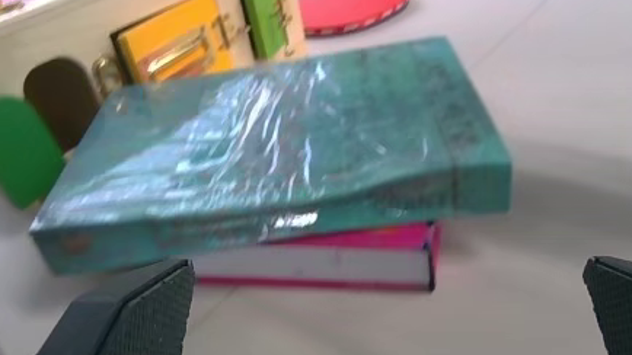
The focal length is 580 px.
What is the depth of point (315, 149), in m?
0.292
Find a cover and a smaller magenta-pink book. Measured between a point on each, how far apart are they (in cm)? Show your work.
Cover: pixel (369, 137), depth ~ 29.4 cm
Smaller magenta-pink book: pixel (393, 256), depth ~ 27.0 cm
Offset in the image plane ~ 6.1 cm
Depth offset = 29.4 - 27.0 = 2.4 cm
Distance = sqrt(offset in the image plane**2 + depth offset**2) = sqrt(6.1**2 + 2.4**2) = 6.6 cm
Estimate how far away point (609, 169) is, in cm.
33.8
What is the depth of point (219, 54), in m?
0.450
